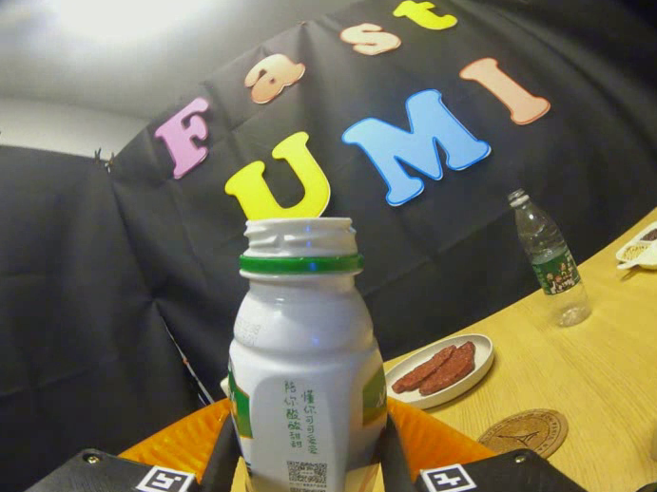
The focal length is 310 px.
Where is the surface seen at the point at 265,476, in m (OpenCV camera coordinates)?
(-0.021, 0.093, 0.080)

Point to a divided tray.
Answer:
[656,245]

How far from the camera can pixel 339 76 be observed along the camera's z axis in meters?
0.869

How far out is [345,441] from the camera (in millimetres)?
78

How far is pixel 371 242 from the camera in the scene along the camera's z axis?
2.678ft

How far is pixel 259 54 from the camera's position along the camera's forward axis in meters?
1.002

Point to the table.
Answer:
[580, 376]

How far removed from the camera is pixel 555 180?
0.632 metres

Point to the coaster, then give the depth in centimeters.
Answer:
(525, 432), 16.6 centimeters

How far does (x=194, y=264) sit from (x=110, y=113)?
1557 millimetres

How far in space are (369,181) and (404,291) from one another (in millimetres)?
345

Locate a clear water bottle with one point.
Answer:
(550, 258)

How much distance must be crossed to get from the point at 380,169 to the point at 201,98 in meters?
0.828

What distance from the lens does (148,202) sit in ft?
3.303

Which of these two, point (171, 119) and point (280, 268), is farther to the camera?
point (171, 119)

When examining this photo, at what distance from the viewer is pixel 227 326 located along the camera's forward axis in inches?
35.26

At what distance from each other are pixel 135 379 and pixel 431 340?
33.10 inches

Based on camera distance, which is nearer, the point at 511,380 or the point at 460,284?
the point at 511,380

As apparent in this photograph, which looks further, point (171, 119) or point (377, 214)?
point (171, 119)

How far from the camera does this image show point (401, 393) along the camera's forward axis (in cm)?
35.8

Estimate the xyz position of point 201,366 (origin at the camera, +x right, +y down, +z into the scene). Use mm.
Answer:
(-405, 432, 864)
